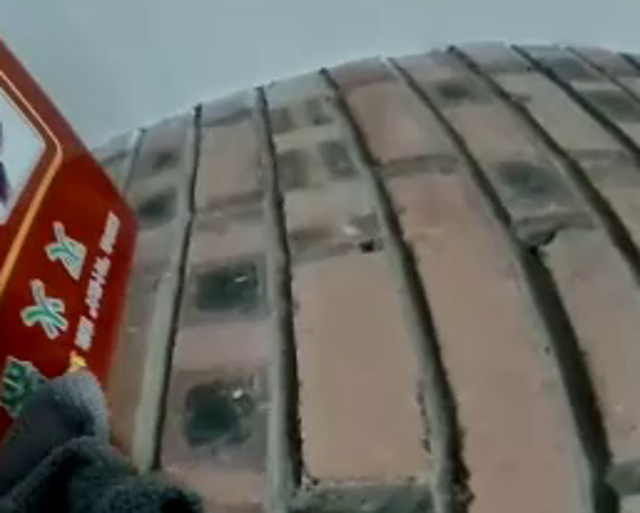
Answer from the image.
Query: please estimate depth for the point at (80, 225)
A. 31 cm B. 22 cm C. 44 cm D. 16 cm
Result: D
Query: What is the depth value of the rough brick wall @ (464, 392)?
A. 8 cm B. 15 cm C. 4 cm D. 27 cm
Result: B
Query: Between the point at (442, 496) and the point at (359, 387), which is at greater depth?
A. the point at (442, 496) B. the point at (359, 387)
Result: B
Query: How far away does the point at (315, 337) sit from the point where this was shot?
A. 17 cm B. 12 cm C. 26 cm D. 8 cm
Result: A
